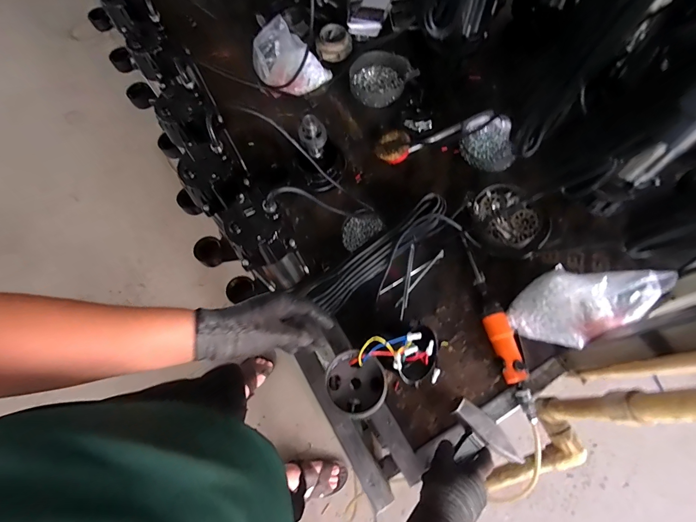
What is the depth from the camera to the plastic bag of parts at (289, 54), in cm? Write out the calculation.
Edges: (258, 32), (311, 92)
Real size across the view ≈ 18.2 cm
Size in the image = √((311 - 258)² + (92 - 32)²) = 80 px
Focal length ≈ 360 px
Depth = focal length · real size / size in the image = 360 · 18.2 / 80 = 81.9 cm
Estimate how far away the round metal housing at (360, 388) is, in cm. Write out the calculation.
Edges: (356, 349), (356, 419)
Real size across the view ≈ 10.2 cm
Size in the image = 419 - 349 = 70 px
Depth = focal length · real size / size in the image = 360 · 10.2 / 70 = 52.5 cm
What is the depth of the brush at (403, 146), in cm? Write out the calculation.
Edges: (377, 157), (490, 110)
Real size across the view ≈ 27.5 cm
Size in the image = √((490 - 377)² + (157 - 110)²) = 122 px
Depth = focal length · real size / size in the image = 360 · 27.5 / 122 = 81.1 cm
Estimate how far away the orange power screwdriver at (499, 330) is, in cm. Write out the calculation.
Edges: (460, 232), (528, 406)
Real size across the view ≈ 33.8 cm
Size in the image = √((528 - 460)² + (406 - 232)²) = 187 px
Depth = focal length · real size / size in the image = 360 · 33.8 / 187 = 65.1 cm
